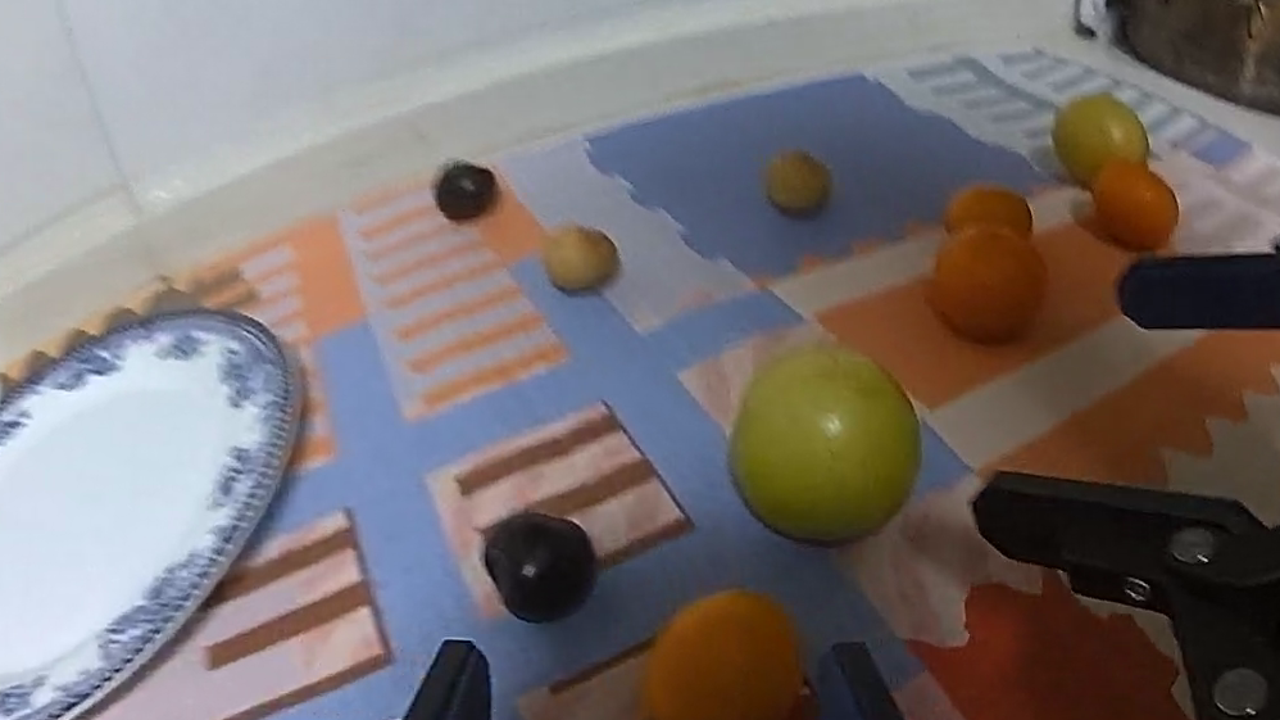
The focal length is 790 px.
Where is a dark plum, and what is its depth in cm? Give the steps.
Position in the image: (536, 564)
Opposite edges: (517, 512), (569, 616)
Size in pixels = √((569 − 517)² + (616 − 512)²) = 116 px
Physical size ≈ 2.8 cm
Distance = focal length × physical size / size in pixels = 790 × 2.8 / 116 = 19.1 cm
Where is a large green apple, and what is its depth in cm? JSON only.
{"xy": [826, 440], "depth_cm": 17.6}
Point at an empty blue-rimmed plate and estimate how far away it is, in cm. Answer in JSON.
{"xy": [82, 512], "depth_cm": 23.6}
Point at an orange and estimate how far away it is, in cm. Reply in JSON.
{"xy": [724, 670], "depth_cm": 14.8}
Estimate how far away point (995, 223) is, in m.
0.267
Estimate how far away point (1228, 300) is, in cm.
14.4
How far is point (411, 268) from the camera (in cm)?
32.6
